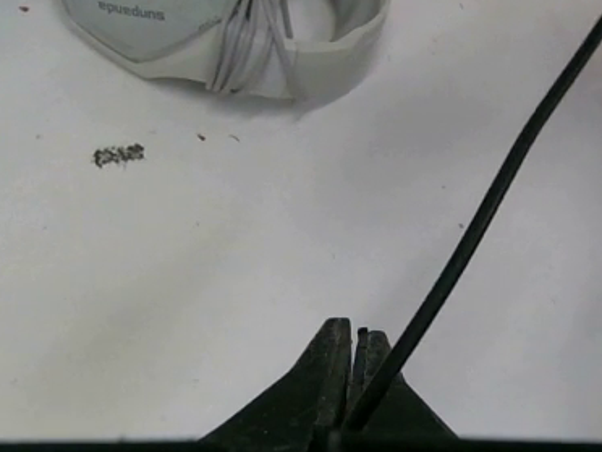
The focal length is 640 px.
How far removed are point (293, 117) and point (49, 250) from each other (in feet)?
0.56

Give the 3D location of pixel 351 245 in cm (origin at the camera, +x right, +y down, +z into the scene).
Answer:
(3.2, 1.2, 39.3)

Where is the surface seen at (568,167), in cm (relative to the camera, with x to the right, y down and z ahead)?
(20.5, -4.5, 46.9)

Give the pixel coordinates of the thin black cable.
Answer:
[510, 167]

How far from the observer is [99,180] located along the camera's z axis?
0.37m

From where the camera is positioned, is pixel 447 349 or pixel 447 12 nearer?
pixel 447 349

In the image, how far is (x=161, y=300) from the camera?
0.35m

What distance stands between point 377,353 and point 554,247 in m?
0.35

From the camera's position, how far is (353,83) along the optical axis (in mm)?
449

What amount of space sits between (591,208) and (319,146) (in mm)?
212

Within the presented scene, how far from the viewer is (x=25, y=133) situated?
0.38 meters

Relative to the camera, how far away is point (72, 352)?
32.8 centimetres

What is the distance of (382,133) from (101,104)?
178 millimetres

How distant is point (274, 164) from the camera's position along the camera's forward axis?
0.41m

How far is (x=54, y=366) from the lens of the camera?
1.062ft

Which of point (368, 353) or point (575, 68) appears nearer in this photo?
point (368, 353)

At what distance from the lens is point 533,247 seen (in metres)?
0.43

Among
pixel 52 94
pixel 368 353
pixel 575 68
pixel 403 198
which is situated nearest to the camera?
pixel 368 353
